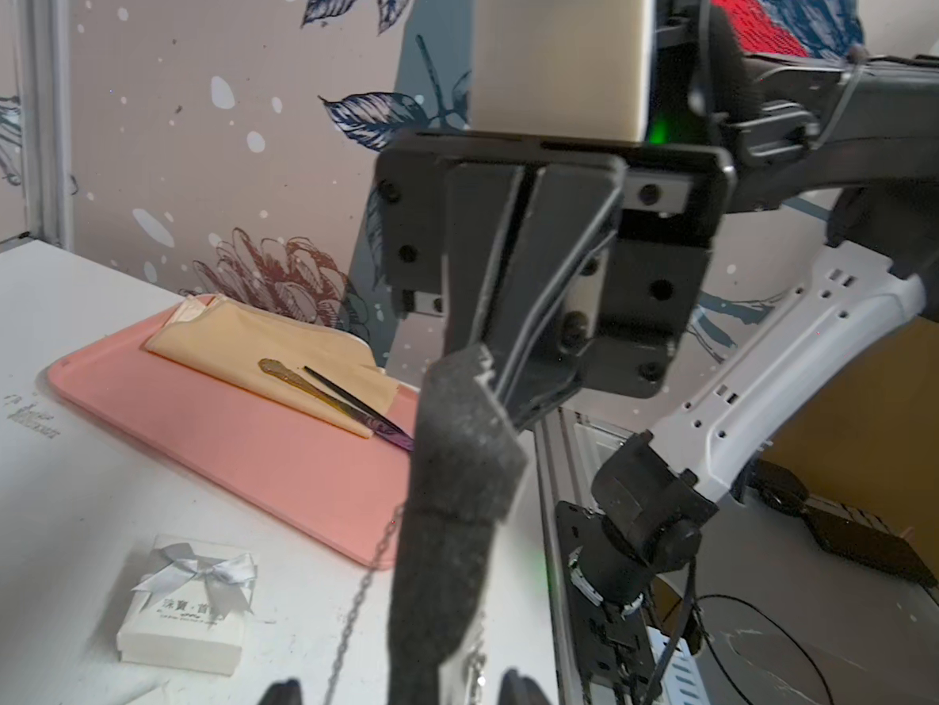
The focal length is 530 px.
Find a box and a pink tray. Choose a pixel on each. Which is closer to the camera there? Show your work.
Box: at (182, 630), depth ~ 32.9 cm
Pink tray: at (325, 478), depth ~ 52.1 cm
Compare the depths: 32.9 < 52.1
Closer to the camera: box
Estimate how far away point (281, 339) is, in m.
0.672
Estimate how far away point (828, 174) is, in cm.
26.9
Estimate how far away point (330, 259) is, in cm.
73.2
